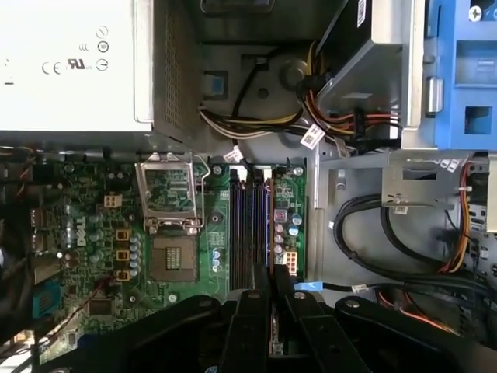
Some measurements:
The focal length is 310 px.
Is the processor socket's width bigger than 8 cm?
No.
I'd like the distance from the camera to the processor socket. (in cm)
27.7 cm.
